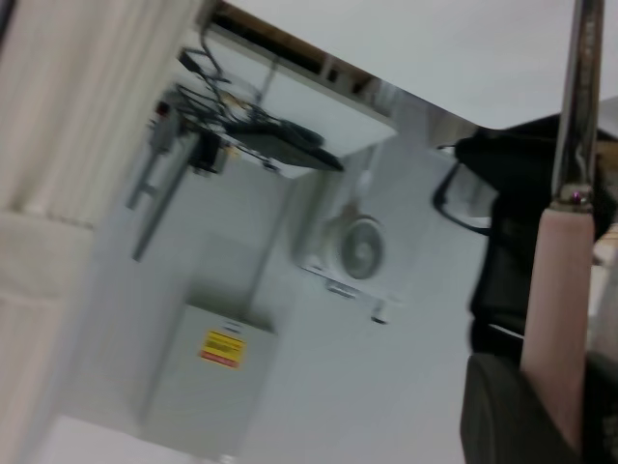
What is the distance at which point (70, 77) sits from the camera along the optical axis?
2.117 feet

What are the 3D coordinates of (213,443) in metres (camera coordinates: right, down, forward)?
(-0.513, 1.177, 3.372)

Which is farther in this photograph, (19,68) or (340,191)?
(340,191)

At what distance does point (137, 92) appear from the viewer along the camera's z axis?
69.9 centimetres

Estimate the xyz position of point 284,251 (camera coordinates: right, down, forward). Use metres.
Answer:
(-0.112, 0.085, 3.352)

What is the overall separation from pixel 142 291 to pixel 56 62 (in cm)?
272.2

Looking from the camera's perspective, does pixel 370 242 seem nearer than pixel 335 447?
Yes

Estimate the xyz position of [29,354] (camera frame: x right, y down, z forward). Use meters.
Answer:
(-0.351, 0.150, 0.760)

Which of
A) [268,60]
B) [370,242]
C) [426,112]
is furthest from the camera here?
[426,112]

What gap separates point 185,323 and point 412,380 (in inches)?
54.61

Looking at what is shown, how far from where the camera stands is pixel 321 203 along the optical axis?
10.197 feet

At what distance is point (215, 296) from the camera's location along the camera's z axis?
3.313m

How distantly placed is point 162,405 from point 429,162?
1968mm

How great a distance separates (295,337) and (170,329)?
711 millimetres

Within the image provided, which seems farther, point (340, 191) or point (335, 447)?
point (335, 447)

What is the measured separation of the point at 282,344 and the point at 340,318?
0.369 metres

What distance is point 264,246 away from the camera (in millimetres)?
3332

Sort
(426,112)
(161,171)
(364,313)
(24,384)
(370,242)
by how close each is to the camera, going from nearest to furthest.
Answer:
(24,384) → (161,171) → (370,242) → (426,112) → (364,313)

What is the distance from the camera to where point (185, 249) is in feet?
10.691

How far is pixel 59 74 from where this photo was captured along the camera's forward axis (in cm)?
63.9

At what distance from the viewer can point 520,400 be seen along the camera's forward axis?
102mm

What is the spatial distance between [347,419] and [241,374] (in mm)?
693

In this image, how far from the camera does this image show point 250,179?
3.265m
